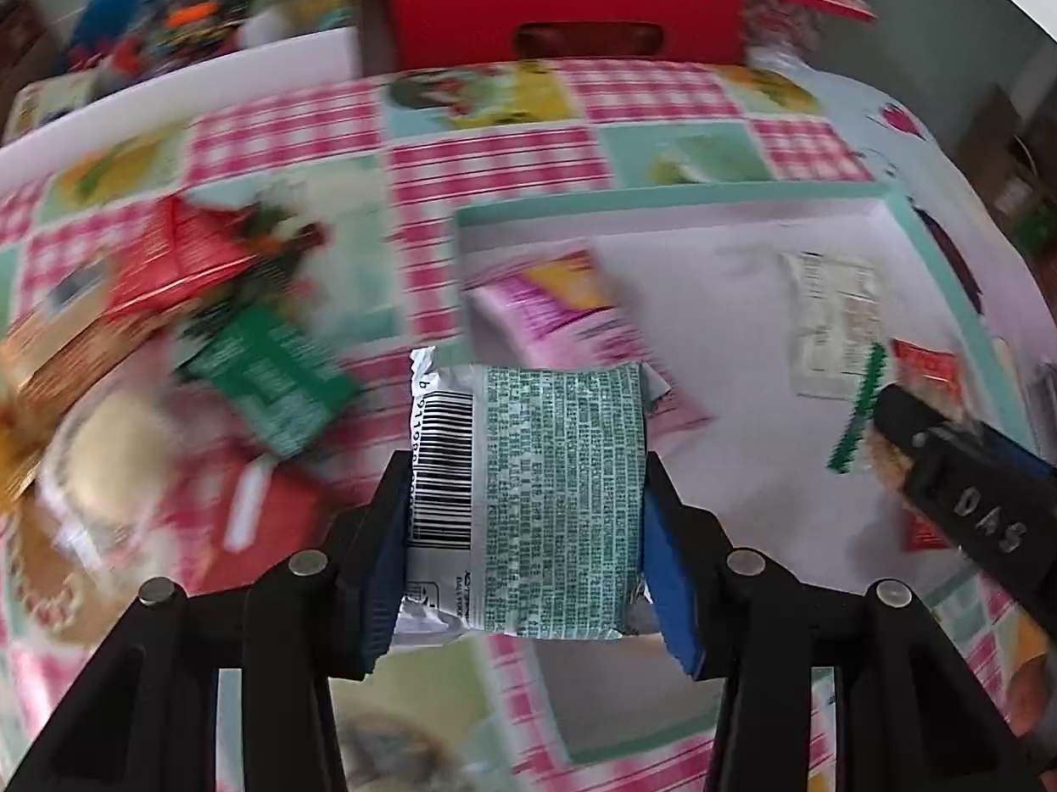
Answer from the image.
Going straight from the silver-green barcoded packet seen at <529, 462> to the red packet seen at <185, 252> covers 171 millimeters.
Between the silver-green barcoded packet seen at <529, 462> and the red packet seen at <185, 252>, the object deeper in the scene is the red packet.
The span of the silver-green barcoded packet seen at <529, 462> from edge to edge is 46 millimeters.
